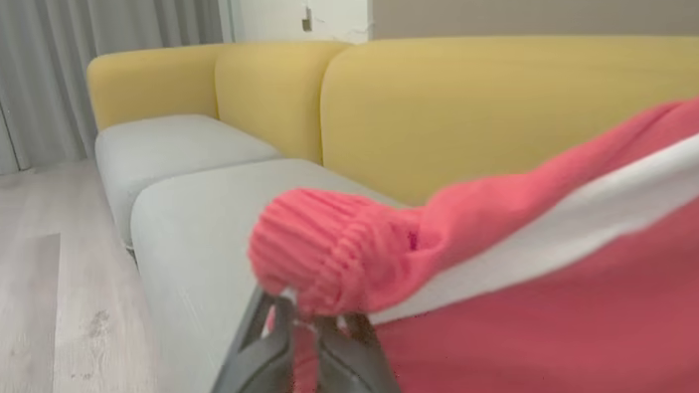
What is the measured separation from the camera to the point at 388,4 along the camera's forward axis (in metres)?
1.684

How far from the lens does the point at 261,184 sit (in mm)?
1218

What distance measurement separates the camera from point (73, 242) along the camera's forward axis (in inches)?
70.47

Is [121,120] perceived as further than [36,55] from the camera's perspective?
No

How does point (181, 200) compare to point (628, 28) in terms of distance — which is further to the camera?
point (181, 200)

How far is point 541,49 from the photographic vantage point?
90.8cm

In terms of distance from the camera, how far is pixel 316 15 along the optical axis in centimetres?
209.0

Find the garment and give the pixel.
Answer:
(610,374)

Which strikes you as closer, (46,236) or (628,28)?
(628,28)

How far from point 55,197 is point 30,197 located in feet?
0.489

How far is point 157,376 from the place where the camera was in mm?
1054

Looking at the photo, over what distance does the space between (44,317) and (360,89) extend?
1100 mm

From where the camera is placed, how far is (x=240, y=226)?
3.145ft

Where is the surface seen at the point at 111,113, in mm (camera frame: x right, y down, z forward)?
(-1172, -410, 2333)

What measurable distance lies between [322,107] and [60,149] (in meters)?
2.279

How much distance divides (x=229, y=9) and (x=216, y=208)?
2.398 meters

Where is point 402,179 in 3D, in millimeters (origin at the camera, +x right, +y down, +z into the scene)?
(124, -38, 1197)

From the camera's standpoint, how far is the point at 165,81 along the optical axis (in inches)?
93.81
